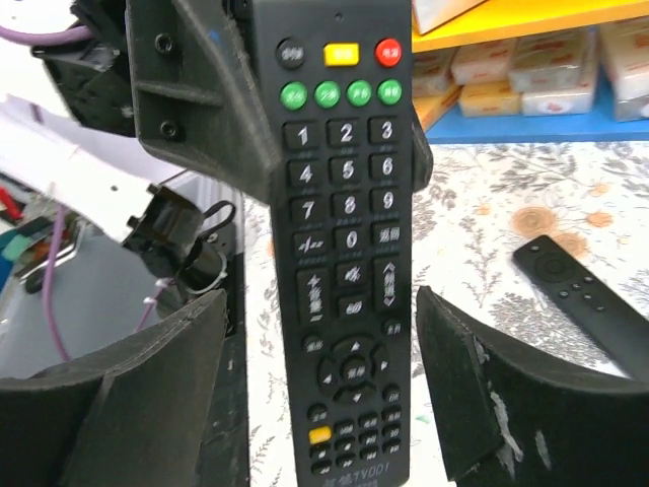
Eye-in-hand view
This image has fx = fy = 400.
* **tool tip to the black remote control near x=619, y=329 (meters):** 0.273
